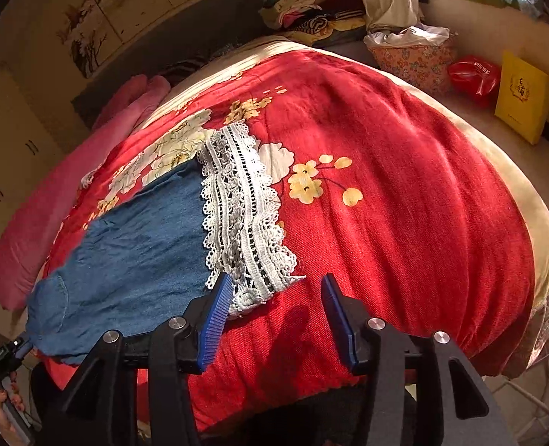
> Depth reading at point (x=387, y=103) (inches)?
About 8.6 in.
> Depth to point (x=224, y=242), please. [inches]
About 6.7 in from the camera.
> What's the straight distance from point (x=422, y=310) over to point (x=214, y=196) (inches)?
Just about 7.5 in.
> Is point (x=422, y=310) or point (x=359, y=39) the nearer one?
Point (x=422, y=310), it seems.
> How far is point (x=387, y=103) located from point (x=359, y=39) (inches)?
approx 56.8 in
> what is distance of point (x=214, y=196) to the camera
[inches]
Looks like 8.2 in.
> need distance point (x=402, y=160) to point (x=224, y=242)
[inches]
Estimated: 6.2 in.
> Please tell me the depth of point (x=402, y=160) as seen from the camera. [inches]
The depth is 6.5 in.
